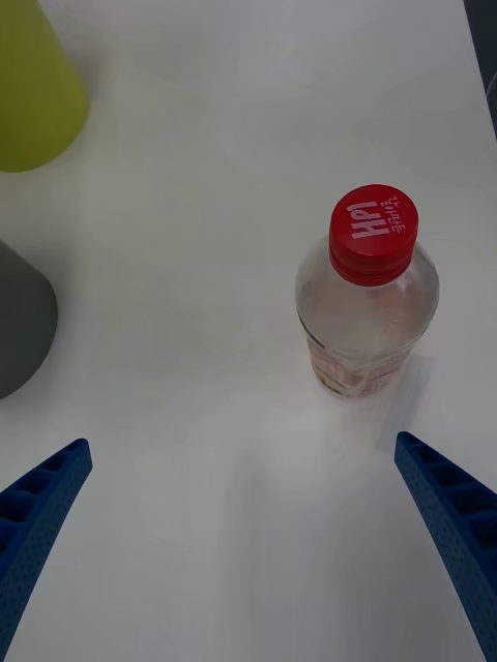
Pixel (86,500) is at a depth of 348mm.
Between the plastic bottle @ (366,299) and pixel (112,514), the lens is nearest to the plastic bottle @ (366,299).
Pixel (340,615) appears at a camera distance of 287mm.
Given pixel (329,316) and pixel (96,638), the farther one from the lens is pixel (96,638).
The vector from the plastic bottle @ (366,299) to pixel (112,514) has a length of 289mm.
From the viewpoint of this photo, pixel (411,552) is 289mm away.
Pixel (409,289) sits 169mm from the camera.
